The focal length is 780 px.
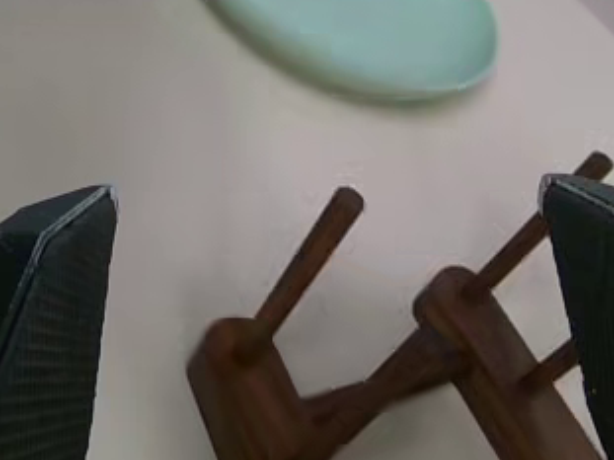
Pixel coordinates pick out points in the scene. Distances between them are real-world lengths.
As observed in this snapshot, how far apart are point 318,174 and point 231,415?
0.12 m

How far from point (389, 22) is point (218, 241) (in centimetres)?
19.1

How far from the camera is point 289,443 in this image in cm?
22.5

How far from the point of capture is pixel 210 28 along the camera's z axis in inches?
13.74

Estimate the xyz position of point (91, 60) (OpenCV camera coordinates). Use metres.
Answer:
(-0.088, -0.069, 0.309)

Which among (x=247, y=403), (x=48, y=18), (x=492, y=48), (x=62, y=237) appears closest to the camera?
(x=62, y=237)

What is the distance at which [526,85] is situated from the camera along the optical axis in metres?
0.43

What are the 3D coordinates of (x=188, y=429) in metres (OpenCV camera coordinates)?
(-0.036, 0.059, 0.236)

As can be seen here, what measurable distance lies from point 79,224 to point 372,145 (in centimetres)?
27.0

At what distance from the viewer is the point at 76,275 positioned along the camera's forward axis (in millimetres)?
82

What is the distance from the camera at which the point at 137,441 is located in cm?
22.8

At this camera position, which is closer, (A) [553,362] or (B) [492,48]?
(A) [553,362]

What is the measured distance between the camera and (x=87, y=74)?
0.30 m

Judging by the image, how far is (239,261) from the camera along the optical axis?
0.910ft

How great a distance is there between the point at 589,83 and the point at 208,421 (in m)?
0.33

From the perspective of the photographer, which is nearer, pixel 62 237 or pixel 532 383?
pixel 62 237

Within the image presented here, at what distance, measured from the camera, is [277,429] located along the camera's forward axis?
0.23m

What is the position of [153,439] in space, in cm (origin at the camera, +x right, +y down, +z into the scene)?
(-4.5, 6.1, 23.0)

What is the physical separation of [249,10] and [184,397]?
19.3 centimetres

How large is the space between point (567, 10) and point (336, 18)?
0.20 m

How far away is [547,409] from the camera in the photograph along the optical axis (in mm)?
269

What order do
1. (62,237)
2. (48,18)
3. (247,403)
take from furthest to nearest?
(48,18), (247,403), (62,237)
